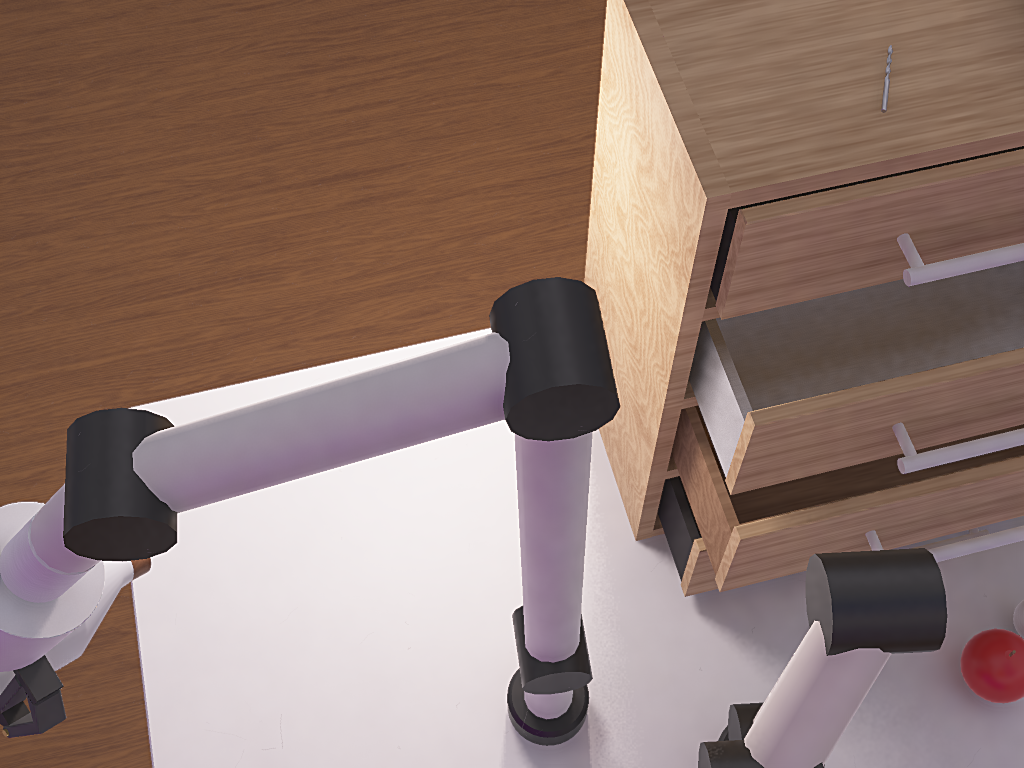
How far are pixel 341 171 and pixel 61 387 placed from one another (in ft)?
2.27

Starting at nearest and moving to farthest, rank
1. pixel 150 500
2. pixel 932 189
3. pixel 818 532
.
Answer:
pixel 150 500 → pixel 932 189 → pixel 818 532

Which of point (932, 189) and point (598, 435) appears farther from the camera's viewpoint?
point (598, 435)

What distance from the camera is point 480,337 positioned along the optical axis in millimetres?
603

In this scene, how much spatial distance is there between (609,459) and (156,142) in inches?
67.14

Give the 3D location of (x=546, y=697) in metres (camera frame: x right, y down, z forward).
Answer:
(0.028, 0.251, 1.023)

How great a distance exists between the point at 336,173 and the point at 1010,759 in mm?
1832

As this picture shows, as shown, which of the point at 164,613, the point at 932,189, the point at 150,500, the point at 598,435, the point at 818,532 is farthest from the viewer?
the point at 598,435

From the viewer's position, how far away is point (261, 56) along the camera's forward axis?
8.966 feet

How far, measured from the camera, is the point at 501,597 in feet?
3.83

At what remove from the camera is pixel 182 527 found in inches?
47.41

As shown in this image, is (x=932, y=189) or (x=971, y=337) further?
(x=971, y=337)

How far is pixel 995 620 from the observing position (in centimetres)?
115.6

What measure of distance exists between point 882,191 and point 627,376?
342mm

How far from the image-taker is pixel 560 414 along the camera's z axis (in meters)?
0.59

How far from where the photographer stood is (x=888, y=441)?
3.002 ft

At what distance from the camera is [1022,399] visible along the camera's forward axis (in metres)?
0.91

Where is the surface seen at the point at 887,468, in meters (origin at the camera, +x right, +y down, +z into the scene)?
(0.316, 0.071, 1.073)

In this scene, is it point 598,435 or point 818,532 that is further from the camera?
point 598,435

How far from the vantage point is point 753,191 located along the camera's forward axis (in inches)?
29.72

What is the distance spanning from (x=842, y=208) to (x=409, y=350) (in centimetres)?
61.3

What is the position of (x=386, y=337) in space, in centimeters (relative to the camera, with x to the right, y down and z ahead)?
(-23.4, -8.7, 238.1)

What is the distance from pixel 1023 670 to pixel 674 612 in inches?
11.73
